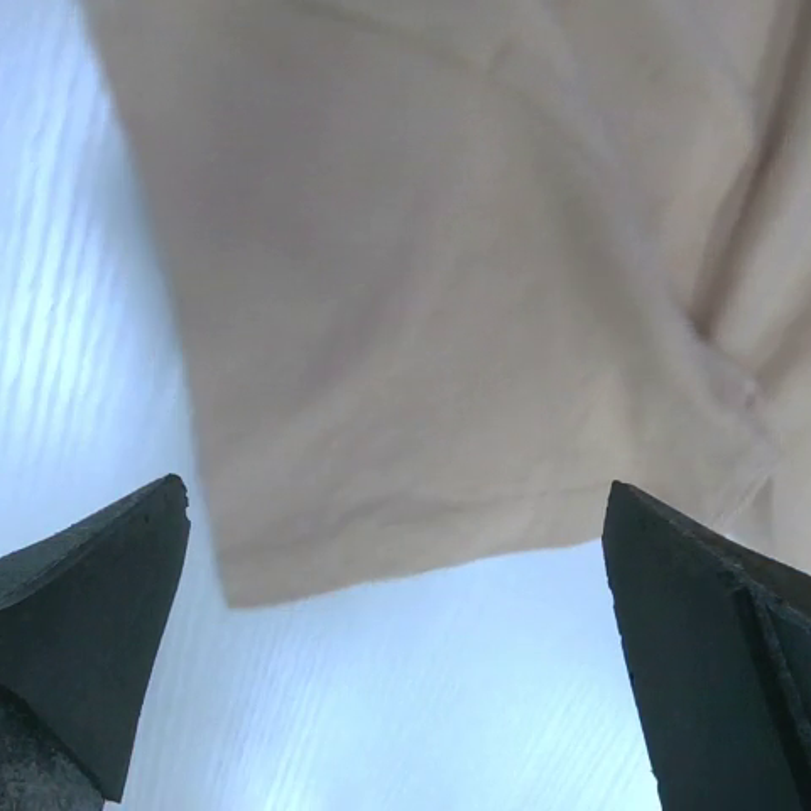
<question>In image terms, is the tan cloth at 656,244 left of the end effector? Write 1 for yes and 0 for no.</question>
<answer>0</answer>
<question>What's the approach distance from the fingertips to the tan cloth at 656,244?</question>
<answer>11 cm</answer>
